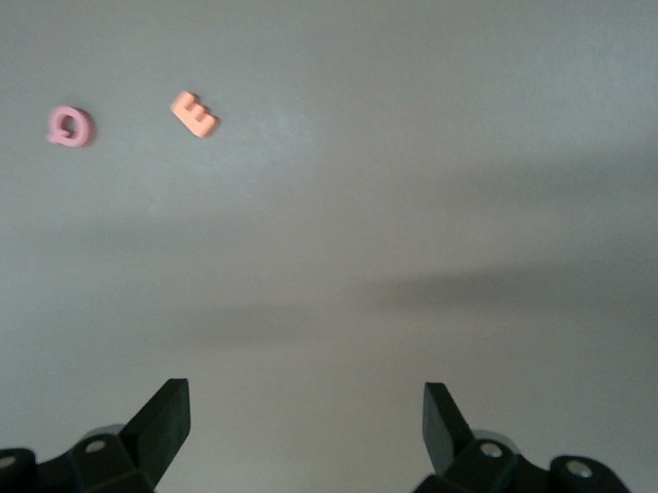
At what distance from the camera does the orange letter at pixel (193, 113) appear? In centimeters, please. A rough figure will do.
Depth: 31 cm.
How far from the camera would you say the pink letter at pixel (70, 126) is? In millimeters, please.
I'd say 331 mm.
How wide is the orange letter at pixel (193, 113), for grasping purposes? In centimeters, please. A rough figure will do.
I'd estimate 2 cm.
